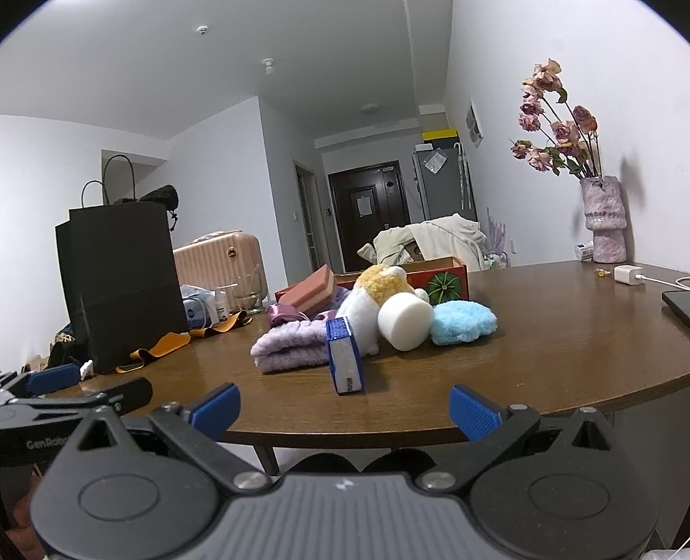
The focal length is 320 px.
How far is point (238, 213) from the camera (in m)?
3.09
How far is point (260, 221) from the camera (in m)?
3.07
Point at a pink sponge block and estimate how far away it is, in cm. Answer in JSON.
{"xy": [313, 290], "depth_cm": 45.6}
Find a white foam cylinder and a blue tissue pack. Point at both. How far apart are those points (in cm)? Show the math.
White foam cylinder: pixel (406, 321), depth ≈ 33.4 cm
Blue tissue pack: pixel (345, 356), depth ≈ 27.2 cm
Difference across the image ≈ 6.9 cm
Depth difference = 33.4 - 27.2 = 6.2 cm
Distance = √(difference across the image² + depth difference²) = √(6.9² + 6.2²) = 9.3 cm
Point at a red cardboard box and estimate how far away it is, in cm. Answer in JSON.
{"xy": [449, 278], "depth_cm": 47.3}
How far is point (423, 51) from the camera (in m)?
2.11
